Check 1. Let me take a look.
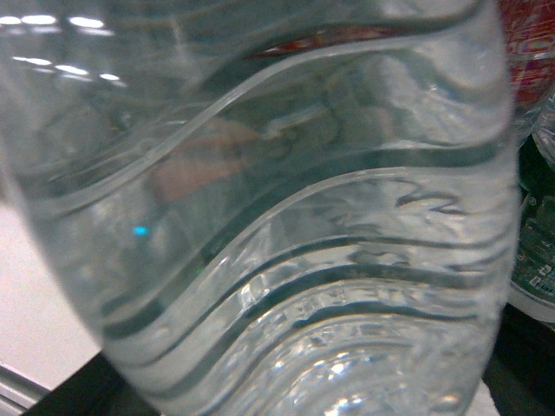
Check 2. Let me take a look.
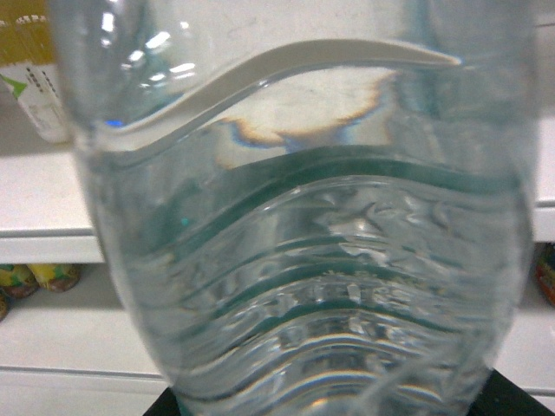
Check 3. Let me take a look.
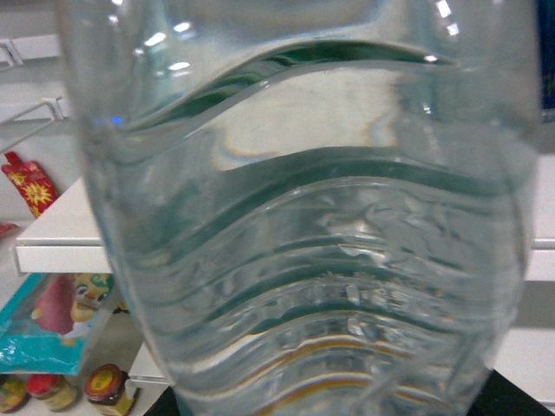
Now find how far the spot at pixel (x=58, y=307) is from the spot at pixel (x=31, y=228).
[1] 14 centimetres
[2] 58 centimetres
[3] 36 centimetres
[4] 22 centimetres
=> 4
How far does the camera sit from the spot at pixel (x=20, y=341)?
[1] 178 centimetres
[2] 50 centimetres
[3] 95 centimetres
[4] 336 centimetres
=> 2
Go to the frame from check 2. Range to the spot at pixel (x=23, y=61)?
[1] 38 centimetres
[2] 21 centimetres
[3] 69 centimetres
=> 1
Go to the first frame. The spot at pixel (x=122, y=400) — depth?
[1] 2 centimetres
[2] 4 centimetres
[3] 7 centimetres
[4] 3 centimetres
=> 3
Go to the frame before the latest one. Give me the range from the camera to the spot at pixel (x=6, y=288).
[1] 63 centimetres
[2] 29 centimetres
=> 1
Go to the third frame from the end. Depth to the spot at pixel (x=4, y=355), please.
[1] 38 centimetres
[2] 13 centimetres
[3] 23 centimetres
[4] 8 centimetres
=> 3
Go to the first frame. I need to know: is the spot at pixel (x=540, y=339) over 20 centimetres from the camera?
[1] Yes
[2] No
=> 2
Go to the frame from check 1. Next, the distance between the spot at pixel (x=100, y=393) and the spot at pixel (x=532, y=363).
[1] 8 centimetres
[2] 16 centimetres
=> 1
